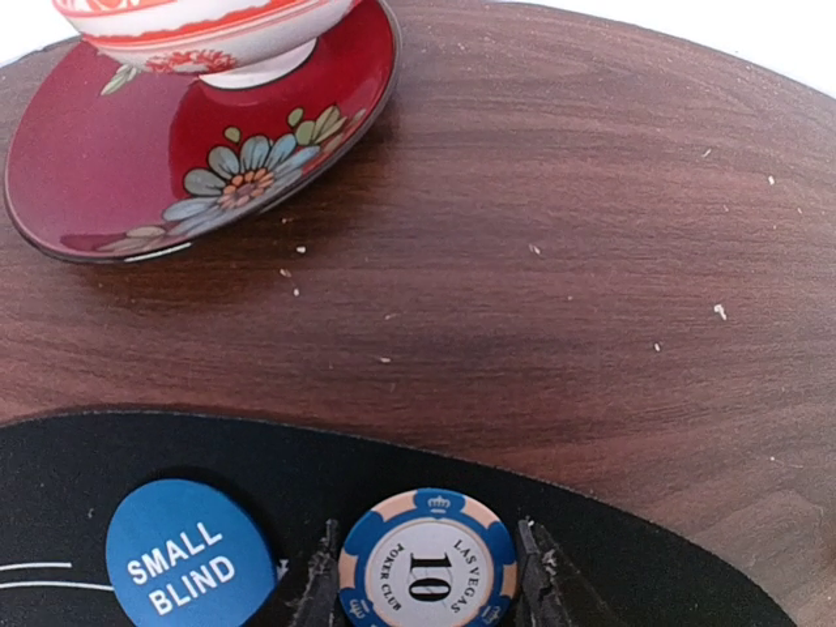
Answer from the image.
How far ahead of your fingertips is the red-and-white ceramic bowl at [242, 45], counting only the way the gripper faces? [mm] Around 50 mm forward.
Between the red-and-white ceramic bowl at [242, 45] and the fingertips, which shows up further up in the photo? The red-and-white ceramic bowl at [242, 45] is further up in the photo.
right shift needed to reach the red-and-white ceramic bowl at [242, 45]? Nope.
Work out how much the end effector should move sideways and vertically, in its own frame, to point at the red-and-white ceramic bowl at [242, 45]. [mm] Move the gripper 49 mm left and 112 mm up.
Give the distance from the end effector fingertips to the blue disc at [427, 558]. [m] Approximately 0.010 m.
